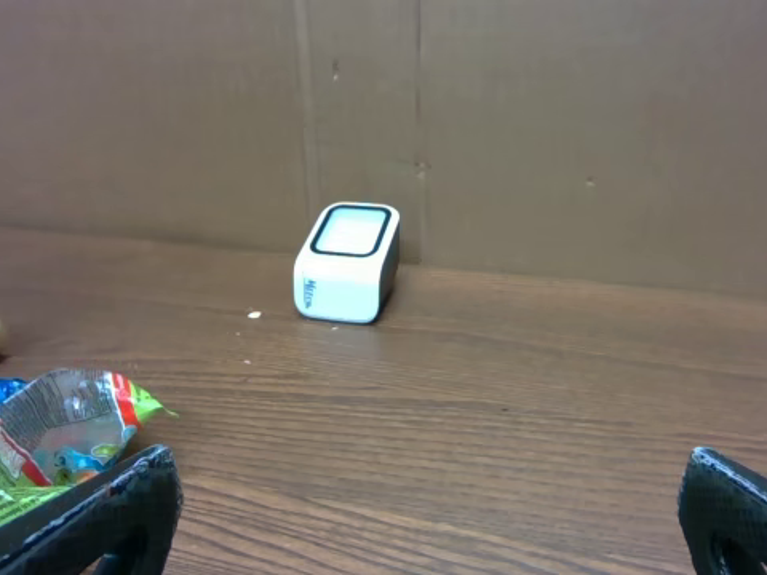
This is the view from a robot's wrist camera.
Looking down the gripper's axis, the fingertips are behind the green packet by 0.170 m.
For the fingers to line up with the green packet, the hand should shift 0.221 m left.
